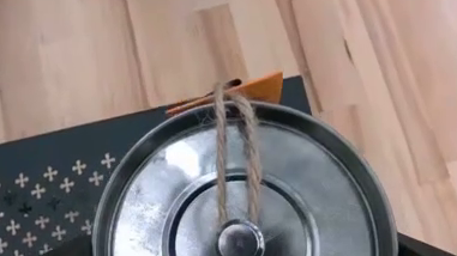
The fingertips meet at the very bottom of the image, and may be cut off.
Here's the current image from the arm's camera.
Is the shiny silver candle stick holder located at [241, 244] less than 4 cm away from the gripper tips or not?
yes
